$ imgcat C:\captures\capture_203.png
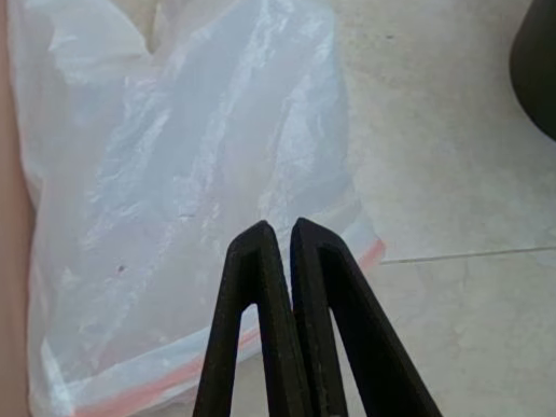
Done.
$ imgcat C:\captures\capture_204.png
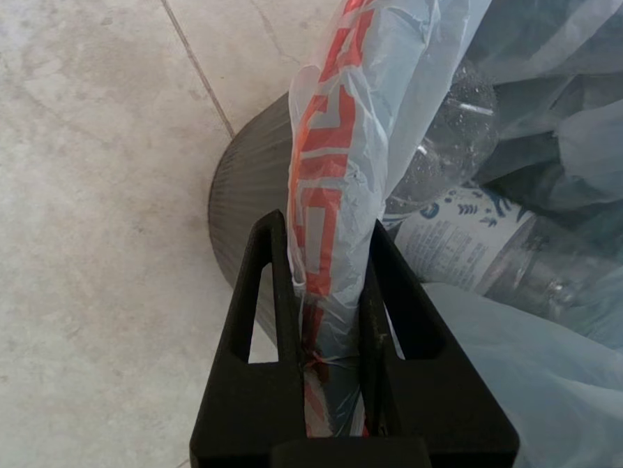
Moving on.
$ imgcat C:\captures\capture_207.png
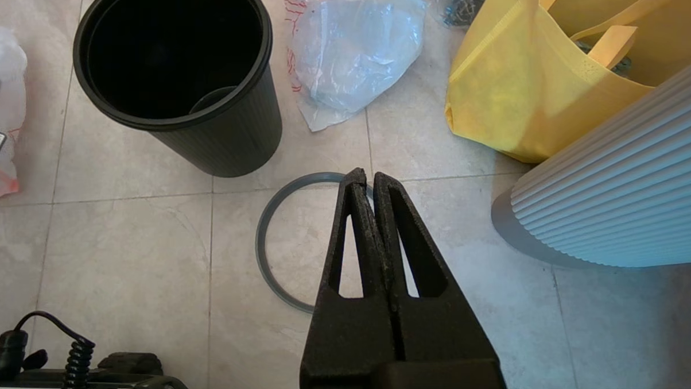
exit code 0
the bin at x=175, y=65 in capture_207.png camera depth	62 centimetres
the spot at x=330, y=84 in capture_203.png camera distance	62 centimetres
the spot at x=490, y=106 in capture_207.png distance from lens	61 centimetres
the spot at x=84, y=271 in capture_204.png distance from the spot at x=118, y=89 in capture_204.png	15 centimetres
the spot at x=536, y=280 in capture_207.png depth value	65 centimetres
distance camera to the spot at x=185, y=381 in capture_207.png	60 centimetres
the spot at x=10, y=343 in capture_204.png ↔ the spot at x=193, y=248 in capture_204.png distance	15 centimetres
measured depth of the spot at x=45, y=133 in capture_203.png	58 centimetres
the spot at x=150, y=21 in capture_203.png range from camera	80 centimetres
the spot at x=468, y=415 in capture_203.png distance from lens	67 centimetres
